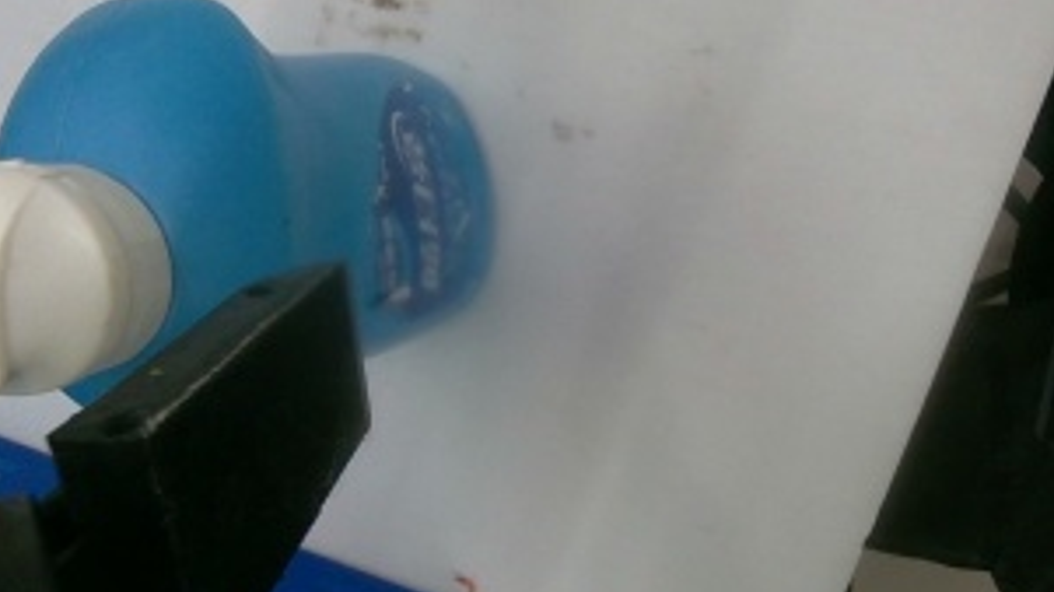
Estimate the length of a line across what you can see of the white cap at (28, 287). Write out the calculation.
Real size ≈ 3.2 cm
Opposite edges: (28, 162), (28, 394)
Size in the image = 394 - 162 = 232 px
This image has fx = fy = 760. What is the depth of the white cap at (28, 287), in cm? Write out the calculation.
Distance from the camera = focal length · real size / size in the image = 760 · 3.2 / 232 = 10.5 cm
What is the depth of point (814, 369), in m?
0.288
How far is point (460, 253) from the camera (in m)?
0.256
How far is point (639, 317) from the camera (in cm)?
28.9
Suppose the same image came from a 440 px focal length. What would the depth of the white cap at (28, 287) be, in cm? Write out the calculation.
Distance from the camera = focal length · real size / size in the image = 440 · 3.2 / 232 = 6.1 cm
